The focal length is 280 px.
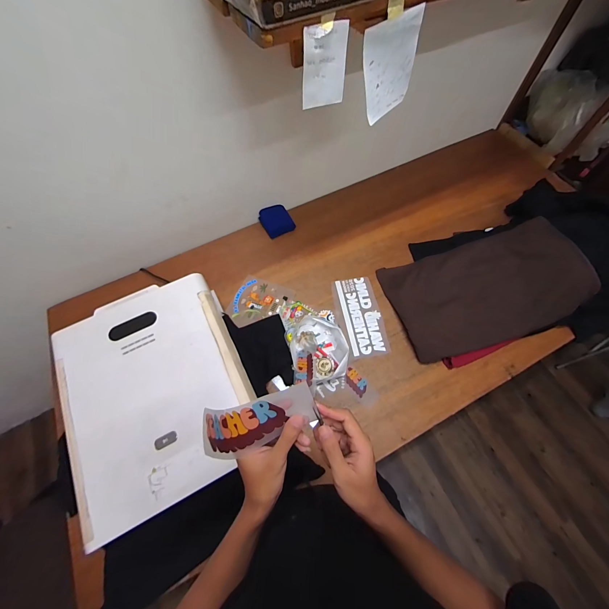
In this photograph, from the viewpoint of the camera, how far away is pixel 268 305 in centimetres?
93.2

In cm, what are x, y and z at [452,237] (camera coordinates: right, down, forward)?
(54.9, -24.9, 102.8)

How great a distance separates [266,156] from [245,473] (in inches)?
37.57

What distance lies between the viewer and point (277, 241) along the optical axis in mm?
1070

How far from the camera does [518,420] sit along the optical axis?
1.487 meters

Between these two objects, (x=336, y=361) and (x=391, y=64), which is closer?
(x=391, y=64)

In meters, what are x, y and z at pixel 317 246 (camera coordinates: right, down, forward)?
(0.047, -0.217, 1.039)

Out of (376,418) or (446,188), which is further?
(446,188)

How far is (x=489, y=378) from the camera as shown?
2.681ft

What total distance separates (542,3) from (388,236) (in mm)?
900

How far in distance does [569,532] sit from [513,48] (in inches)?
81.95

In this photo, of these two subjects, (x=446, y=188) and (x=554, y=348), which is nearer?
(x=554, y=348)

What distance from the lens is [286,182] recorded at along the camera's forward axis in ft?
3.432

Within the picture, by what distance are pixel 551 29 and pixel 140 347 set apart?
5.747ft

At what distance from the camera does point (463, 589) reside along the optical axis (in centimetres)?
33.2

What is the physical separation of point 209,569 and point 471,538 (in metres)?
1.505

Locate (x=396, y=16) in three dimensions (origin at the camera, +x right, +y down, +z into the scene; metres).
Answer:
(0.148, -0.464, 0.447)

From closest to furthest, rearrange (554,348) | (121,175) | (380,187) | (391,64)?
(391,64)
(121,175)
(554,348)
(380,187)

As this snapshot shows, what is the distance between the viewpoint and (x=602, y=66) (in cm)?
107.9

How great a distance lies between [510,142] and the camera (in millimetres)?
1267

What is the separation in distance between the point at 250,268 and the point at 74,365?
0.572 m

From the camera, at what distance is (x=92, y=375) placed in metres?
0.666

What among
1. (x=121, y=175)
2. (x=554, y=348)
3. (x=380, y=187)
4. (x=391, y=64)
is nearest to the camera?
(x=391, y=64)
